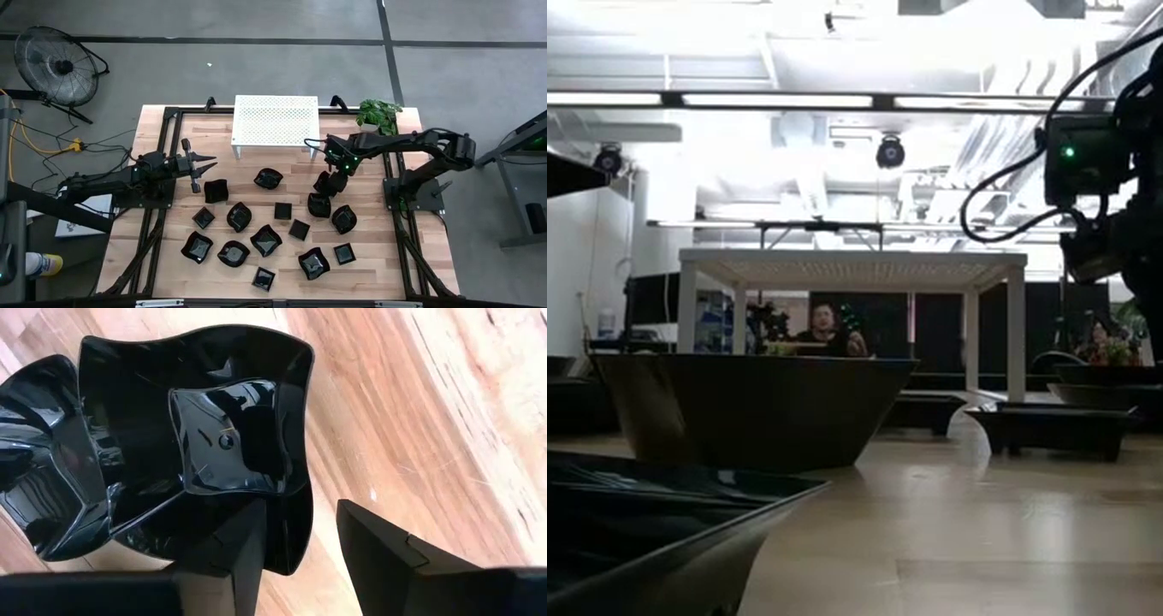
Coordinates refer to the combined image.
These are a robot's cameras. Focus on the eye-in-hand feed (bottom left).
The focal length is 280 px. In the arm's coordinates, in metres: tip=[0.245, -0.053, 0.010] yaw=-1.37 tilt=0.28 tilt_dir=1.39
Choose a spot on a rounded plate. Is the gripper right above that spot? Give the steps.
Rounded plate: pixel (38, 470)
Where the gripper would land: (314, 485)
Offset right in the image ≈ -0.145 m
Offset up in the image ≈ 0.003 m
Image right, in the arm's axes = (cos(yaw), sin(yaw)) = (cos(-1.37), sin(-1.37)) = (0.199, -0.980)
Image up, in the arm's axes = (-sin(yaw), cos(yaw)) = (0.980, 0.199)
Move = offset right × image right + offset up × image up = -0.145 × (0.199, -0.980) + 0.003 × (0.980, 0.199) = (-0.026, 0.143) m
Goal = tip + move = (0.245, -0.053) + (-0.026, 0.143) = (0.219, 0.090) m
Length of the move = √((-0.026)² + 0.143²) = 0.145 m
Lined up (within 0.02 m)? 0.145 ≥ 0.02, so no
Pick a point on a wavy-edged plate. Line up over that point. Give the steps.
Wavy-edged plate: pixel (205, 437)
Where the gripper would land: (314, 485)
Offset right in the image ≈ -0.052 m
Offset up in the image ≈ 0.024 m
Image right, in the arm's axes = (cos(yaw), sin(yaw)) = (cos(-1.37), sin(-1.37)) = (0.199, -0.980)
Image up, in the arm's axes = (-sin(yaw), cos(yaw)) = (0.980, 0.199)
Move = offset right × image right + offset up × image up = -0.052 × (0.199, -0.980) + 0.024 × (0.980, 0.199) = (0.013, 0.056) m
Goal = tip + move = (0.245, -0.053) + (0.013, 0.056) = (0.258, 0.003) m
Length of the move = √(0.013² + 0.056²) = 0.057 m
Already lined up (within 0.02 m)? 0.057 ≥ 0.02, so no
